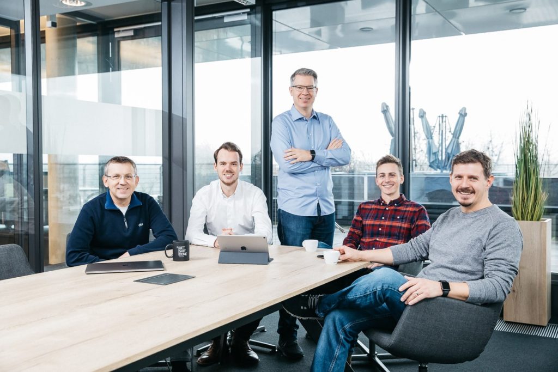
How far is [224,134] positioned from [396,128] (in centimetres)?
162

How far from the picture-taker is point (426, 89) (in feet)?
15.5

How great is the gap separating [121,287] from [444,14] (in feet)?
12.3

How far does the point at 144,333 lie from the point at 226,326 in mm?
285

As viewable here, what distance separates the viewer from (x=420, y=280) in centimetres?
212

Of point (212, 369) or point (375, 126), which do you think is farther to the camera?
point (375, 126)

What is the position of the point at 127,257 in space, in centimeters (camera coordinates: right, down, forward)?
(-78, 37, 278)

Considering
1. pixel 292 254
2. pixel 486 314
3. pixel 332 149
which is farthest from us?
pixel 332 149

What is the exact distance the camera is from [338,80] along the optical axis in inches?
202

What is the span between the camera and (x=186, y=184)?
186 inches

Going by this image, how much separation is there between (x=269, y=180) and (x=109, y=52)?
2.03 meters

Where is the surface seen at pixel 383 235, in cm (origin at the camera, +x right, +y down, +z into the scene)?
(65, 30, 335)

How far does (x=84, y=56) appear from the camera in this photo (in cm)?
398

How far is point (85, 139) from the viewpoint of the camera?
397cm

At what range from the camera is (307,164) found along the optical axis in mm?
3705

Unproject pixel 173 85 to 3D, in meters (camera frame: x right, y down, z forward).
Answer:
(-0.94, -0.89, 4.79)

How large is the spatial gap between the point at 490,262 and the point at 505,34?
2885 millimetres

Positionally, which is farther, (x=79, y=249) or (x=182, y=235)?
(x=182, y=235)

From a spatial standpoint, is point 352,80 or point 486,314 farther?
point 352,80

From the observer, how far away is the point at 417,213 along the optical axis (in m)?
3.31

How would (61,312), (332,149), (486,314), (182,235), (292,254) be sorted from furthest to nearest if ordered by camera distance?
(182,235) > (332,149) > (292,254) > (486,314) > (61,312)

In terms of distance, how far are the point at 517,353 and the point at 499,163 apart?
5.33ft

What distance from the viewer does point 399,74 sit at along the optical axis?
476 centimetres
